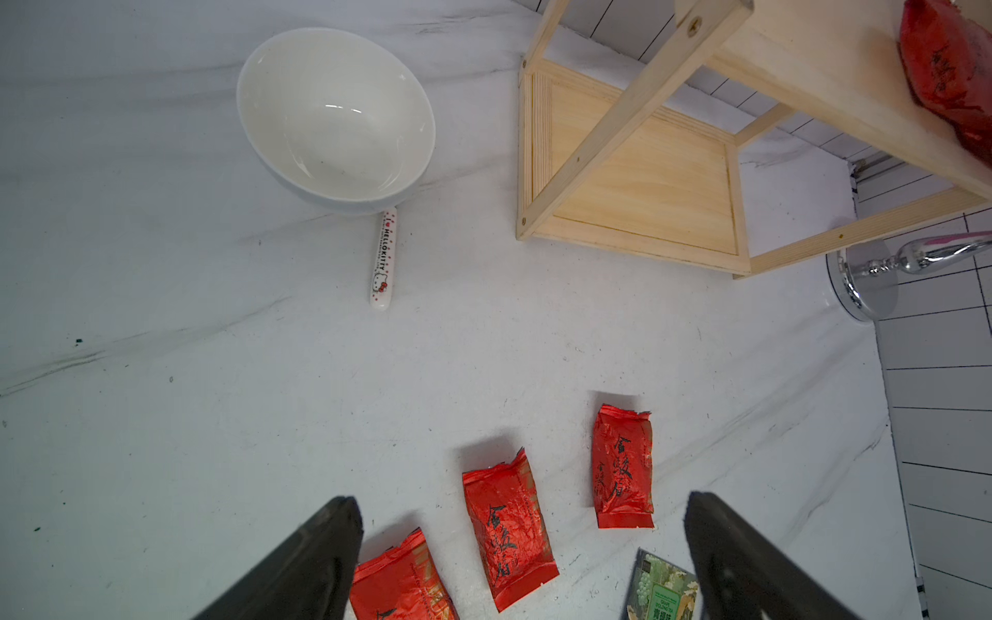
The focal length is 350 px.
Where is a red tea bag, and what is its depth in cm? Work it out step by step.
Location: (501, 494)
Endpoints: (477, 539), (543, 521)
Span in the image = √((543 - 477)² + (539 - 521)²) = 68 px
Physical span ≈ 5.1 cm
Distance = focal length · physical span / span in the image = 350 · 5.1 / 68 = 26.2 cm
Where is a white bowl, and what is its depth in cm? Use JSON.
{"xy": [336, 114], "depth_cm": 27.5}
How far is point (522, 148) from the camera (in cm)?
33.9
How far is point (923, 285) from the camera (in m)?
0.535
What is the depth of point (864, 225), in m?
0.320
